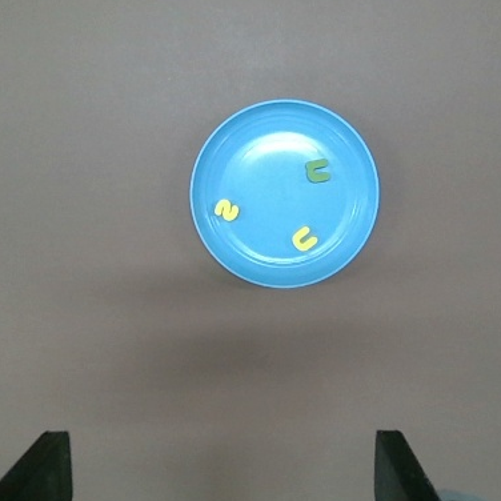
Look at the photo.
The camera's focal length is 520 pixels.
In the gripper's own frame, the blue plate near column 284, row 180's up/down displacement from the approach line is 9.8 centimeters up.
The forward offset of the blue plate near column 284, row 180 from the gripper's fingertips along the approach axis is 40.3 centimeters.
Compared with the fingertips, the blue plate near column 284, row 180 sits off to the side by 3.9 centimeters right.
